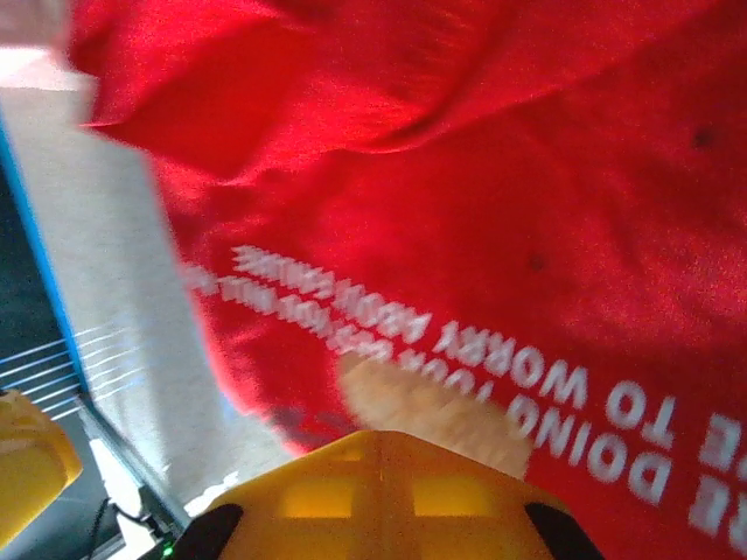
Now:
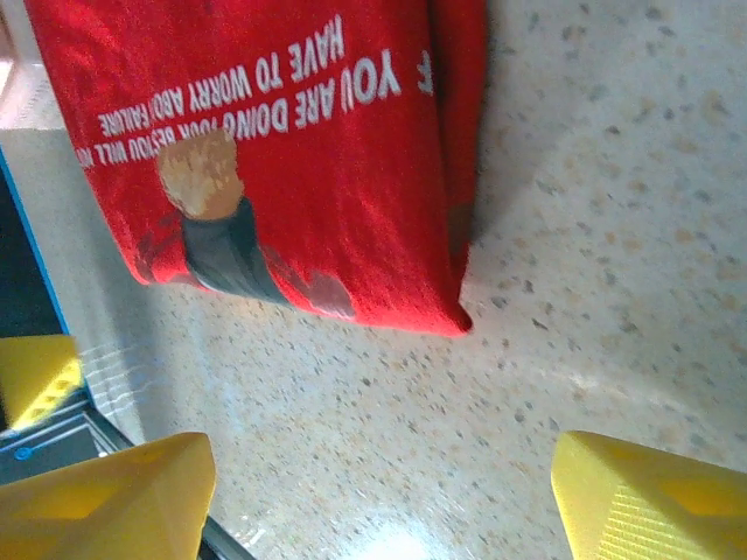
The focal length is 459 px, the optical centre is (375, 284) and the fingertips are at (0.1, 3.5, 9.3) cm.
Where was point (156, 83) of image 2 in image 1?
[381, 284]
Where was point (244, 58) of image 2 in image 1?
[593, 365]
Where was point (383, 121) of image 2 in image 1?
out of view
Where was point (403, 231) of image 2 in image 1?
out of view
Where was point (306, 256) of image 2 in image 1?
out of view
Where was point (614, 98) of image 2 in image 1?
out of view
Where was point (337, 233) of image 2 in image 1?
out of view
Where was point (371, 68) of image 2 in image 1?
out of view
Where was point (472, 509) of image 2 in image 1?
out of view
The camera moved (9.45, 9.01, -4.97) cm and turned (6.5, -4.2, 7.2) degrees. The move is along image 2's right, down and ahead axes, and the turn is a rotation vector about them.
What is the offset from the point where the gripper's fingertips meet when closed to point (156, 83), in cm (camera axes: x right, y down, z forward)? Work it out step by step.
In image 1: (381, 284)
Lens distortion: small
With the camera's turn undone = (381, 284) rotated by (-6.5, 4.2, -7.2) degrees = (418, 333)
Shift in x = 418 - 156 = 262 px
Pixels from centre = 418 - 375 = 43 px
Depth = (focal length * move right - pixels from centre * move ahead) / shift = (459 * 9.45 - 43 * (-4.97)) / 262 = (4337.55 - (-213.71)) / 262 = 4551.26 / 262 = 17.4 cm
Right of the camera = (x - centre x) * depth / focal length = (156 - 375) * 17.4 / 459 = -8.3 cm
Down from the camera = (y - centre y) * depth / focal length = (83 - 284) * 17.4 / 459 = -7.6 cm
From the fingertips = (right, down, depth) - fingertips = (-8.3, -7.6, 17.4) - (0.1, 3.5, 9.3) = (-8.4, -11.1, 8.1) cm
Would closing now pinch that exact spot? no
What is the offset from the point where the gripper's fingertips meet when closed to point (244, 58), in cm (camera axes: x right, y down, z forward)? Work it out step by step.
In image 1: (593, 365)
Lens distortion: small
With the camera's turn undone = (593, 365) rotated by (-6.5, 4.2, -7.2) degrees = (654, 392)
Shift in x = 654 - 244 = 410 px
Pixels from centre = 654 - 375 = 279 px
Depth = (focal length * move right - pixels from centre * move ahead) / shift = (459 * 9.45 - 279 * (-4.97)) / 410 = (4337.55 - (-1386.63)) / 410 = 5724.18 / 410 = 14.0 cm
Right of the camera = (x - centre x) * depth / focal length = (244 - 375) * 14.0 / 459 = -4.0 cm
Down from the camera = (y - centre y) * depth / focal length = (58 - 284) * 14.0 / 459 = -6.9 cm
From the fingertips = (right, down, depth) - fingertips = (-4.0, -6.9, 14.0) - (0.1, 3.5, 9.3) = (-4.1, -10.4, 4.7) cm
Would closing now pinch that exact spot? no
